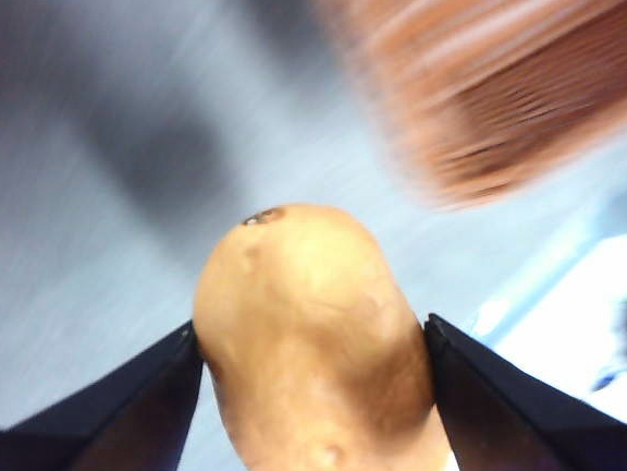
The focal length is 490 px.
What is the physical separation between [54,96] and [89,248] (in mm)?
75

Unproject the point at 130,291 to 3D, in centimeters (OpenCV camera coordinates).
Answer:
(-9.4, 2.9, 25.4)

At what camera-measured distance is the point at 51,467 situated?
3.56 inches

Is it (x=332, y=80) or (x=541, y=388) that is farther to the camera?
(x=332, y=80)

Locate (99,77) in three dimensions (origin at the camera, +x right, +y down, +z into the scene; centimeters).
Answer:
(-10.6, -7.8, 24.7)

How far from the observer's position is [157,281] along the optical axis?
26.0 cm

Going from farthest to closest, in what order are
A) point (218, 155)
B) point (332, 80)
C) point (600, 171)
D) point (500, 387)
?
point (600, 171)
point (332, 80)
point (218, 155)
point (500, 387)

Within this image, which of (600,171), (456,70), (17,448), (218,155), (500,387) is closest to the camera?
(17,448)

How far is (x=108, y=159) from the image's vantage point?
250 millimetres

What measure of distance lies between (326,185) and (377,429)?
7.57 inches

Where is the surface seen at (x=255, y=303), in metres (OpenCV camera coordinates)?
(-0.015, 0.017, 0.127)

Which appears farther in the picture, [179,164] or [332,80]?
[332,80]

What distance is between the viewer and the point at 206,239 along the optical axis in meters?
0.27

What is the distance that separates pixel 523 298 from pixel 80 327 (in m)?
0.30

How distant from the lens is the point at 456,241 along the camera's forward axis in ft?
1.13

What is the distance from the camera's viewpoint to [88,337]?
9.67 inches

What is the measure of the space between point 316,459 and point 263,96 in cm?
21.2

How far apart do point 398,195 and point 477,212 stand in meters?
0.07

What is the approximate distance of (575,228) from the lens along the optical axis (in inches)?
15.54

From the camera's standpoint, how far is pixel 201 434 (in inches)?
10.47

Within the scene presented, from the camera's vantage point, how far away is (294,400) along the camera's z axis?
12.3 centimetres

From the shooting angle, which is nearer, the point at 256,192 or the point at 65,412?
the point at 65,412

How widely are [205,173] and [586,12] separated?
0.23 metres
